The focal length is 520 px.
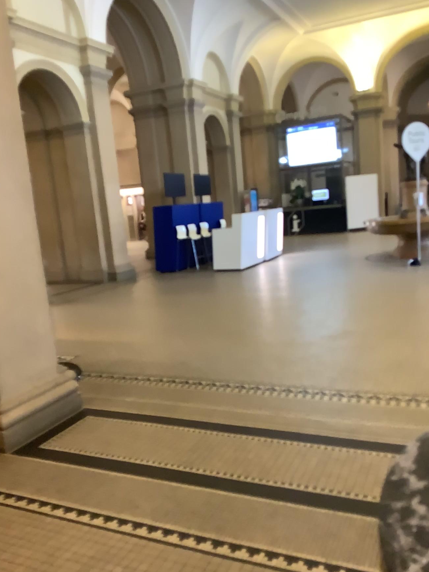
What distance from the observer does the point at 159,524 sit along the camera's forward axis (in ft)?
7.64

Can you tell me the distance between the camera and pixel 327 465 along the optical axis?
2.70 metres

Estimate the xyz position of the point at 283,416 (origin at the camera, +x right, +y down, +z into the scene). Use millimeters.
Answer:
(453, 862, 3438)

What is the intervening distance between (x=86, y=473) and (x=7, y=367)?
0.93m

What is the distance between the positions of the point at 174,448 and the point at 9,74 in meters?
2.57

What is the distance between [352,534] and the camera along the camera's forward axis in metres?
2.13

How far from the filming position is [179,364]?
15.0 ft

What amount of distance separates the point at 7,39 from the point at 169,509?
3017 mm

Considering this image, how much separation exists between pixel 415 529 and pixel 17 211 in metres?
3.36

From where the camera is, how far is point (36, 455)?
3.10 metres

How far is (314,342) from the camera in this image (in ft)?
16.0

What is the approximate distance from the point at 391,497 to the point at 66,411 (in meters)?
3.42

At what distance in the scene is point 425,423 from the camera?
306 cm

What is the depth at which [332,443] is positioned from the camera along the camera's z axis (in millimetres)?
2939

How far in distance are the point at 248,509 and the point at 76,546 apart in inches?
30.2

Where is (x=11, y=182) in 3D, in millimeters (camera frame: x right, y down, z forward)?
(-1303, -668, 3365)

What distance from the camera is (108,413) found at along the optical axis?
3.66 metres

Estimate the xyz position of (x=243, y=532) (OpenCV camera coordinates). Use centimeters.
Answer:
(12, 105, 223)
